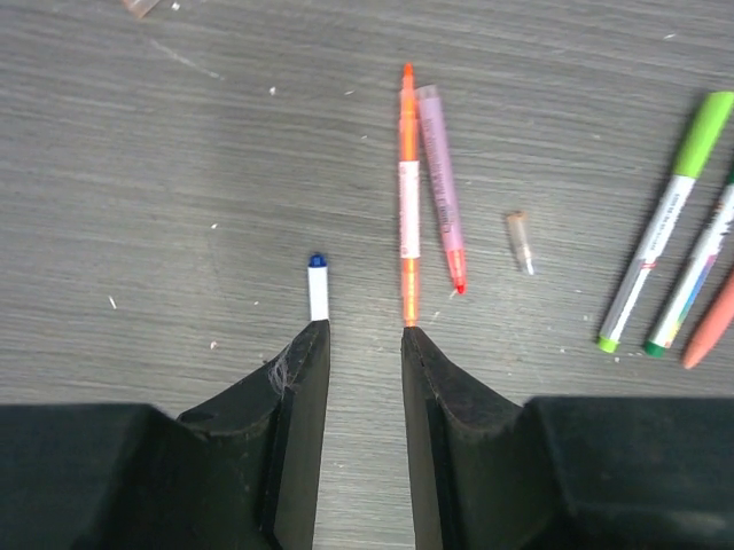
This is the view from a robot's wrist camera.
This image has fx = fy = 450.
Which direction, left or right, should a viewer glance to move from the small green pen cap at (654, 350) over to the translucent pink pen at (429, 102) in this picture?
Left
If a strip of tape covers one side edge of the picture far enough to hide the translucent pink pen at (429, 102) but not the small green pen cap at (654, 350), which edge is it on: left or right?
Left
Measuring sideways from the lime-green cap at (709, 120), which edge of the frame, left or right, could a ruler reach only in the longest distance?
Left
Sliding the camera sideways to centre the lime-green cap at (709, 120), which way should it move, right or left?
Right
